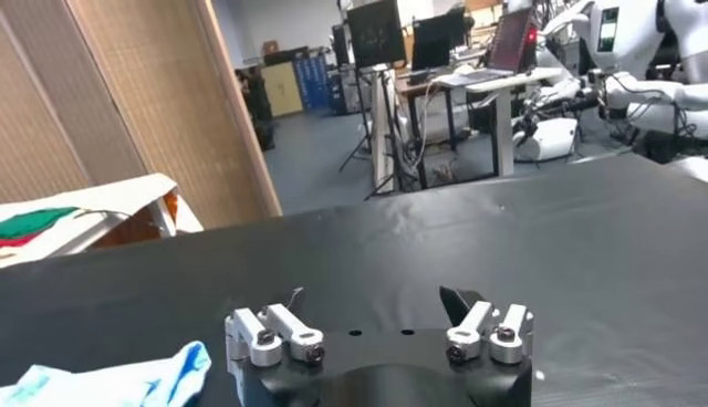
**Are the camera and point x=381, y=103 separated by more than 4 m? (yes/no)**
no

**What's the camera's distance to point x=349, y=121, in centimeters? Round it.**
570 cm

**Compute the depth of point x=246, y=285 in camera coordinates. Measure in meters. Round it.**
0.47 m

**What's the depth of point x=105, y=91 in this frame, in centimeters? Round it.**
168 cm

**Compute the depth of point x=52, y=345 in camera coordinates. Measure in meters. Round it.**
0.44 m

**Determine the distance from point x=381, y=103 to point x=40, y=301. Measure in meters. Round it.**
2.22 m

